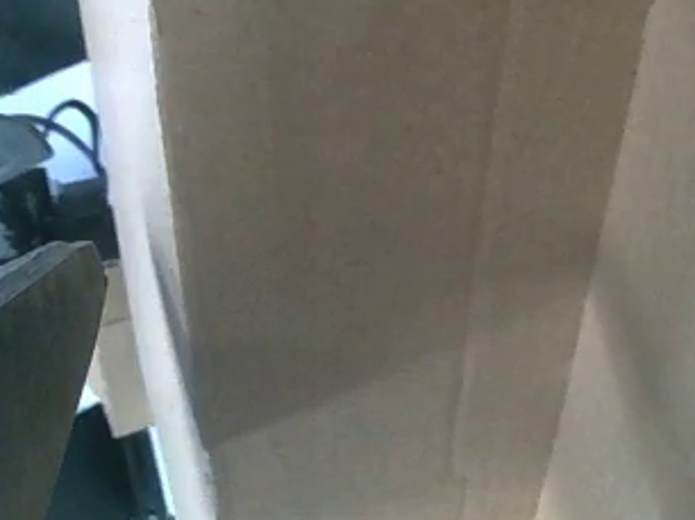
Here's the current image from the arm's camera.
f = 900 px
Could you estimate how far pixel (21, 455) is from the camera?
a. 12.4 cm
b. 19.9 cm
a. 12.4 cm
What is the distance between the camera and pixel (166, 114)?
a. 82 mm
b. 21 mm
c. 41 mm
a. 82 mm
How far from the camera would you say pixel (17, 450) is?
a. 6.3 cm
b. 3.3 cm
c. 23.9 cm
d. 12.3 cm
d. 12.3 cm
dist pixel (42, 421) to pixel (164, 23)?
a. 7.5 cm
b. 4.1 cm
a. 7.5 cm
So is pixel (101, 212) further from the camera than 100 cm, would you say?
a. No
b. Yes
a. No
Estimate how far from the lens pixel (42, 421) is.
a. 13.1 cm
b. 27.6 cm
a. 13.1 cm
